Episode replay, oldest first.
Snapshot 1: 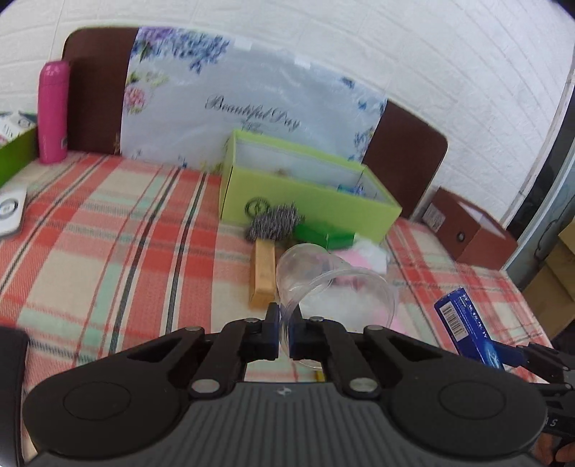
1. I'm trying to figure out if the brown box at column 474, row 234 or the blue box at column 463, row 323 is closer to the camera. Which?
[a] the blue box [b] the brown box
a
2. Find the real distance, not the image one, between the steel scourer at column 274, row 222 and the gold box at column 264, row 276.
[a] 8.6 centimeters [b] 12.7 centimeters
a
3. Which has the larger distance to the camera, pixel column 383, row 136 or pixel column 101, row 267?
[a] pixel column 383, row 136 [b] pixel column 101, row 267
a
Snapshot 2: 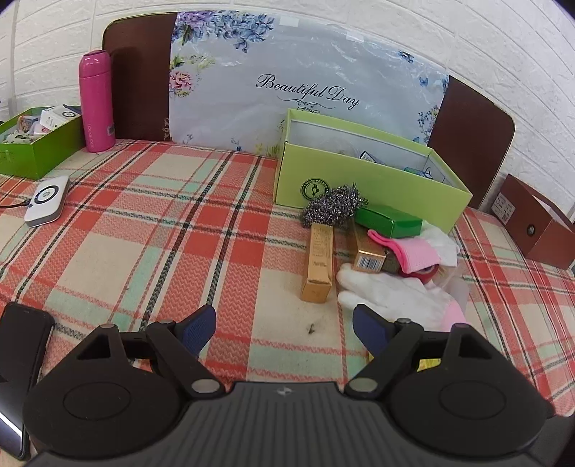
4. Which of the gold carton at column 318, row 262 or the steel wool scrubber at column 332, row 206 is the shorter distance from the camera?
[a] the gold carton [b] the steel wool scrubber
a
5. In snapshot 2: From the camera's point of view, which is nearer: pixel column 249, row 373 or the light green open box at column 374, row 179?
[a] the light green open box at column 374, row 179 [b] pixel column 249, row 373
b
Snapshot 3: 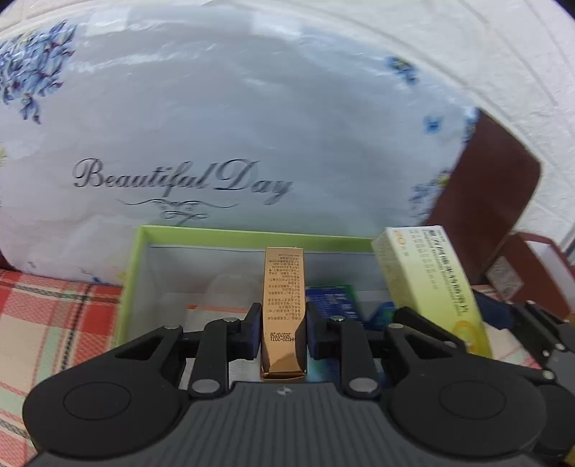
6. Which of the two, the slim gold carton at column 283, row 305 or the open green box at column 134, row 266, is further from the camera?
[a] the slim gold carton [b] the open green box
b
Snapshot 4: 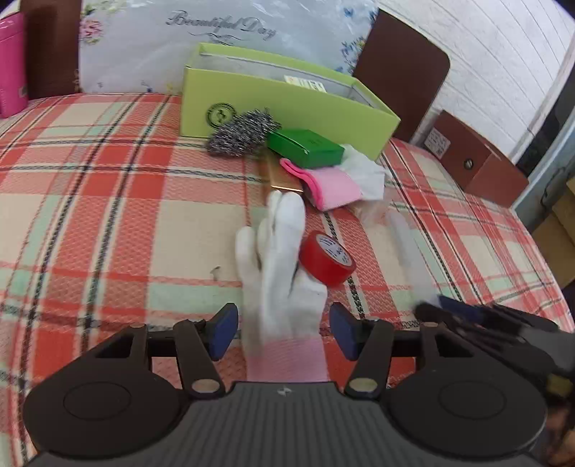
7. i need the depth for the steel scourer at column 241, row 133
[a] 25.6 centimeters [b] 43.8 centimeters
a
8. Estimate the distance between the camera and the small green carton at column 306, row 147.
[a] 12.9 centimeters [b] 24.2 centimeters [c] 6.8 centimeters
b
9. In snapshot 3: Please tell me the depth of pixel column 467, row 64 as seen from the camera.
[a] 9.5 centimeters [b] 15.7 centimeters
b
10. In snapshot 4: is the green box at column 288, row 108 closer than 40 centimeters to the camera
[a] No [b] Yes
b
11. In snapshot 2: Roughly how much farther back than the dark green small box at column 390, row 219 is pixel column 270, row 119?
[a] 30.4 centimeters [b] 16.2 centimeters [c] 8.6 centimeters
b
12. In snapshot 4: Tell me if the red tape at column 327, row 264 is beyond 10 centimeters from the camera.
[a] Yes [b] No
a
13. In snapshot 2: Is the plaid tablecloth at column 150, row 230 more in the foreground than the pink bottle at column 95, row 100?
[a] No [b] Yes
b
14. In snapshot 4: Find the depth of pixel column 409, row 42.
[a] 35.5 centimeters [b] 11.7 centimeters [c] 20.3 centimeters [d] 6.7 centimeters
a
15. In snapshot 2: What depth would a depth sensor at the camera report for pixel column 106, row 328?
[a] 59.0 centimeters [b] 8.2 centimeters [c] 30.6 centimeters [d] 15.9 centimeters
b
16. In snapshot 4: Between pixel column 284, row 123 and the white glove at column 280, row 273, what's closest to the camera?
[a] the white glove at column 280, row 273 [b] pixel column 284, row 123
a
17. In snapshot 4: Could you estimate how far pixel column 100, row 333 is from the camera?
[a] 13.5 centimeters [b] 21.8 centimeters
a
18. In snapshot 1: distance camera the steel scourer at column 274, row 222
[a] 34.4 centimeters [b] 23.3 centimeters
a
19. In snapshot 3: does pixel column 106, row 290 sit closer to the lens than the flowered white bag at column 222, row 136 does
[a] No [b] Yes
a
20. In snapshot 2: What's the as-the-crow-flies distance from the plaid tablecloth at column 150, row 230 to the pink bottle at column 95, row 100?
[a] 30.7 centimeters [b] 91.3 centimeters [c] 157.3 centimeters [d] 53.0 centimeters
a
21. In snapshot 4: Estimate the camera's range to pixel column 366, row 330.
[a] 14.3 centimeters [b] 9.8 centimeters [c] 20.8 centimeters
b
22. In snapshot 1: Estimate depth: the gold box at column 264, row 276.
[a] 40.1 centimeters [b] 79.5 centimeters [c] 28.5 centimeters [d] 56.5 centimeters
c
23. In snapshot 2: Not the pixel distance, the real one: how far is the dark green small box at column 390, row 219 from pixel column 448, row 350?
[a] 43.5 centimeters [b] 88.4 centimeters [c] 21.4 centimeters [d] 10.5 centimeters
c
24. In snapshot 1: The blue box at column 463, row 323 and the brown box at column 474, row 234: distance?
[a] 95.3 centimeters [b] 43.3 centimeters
b
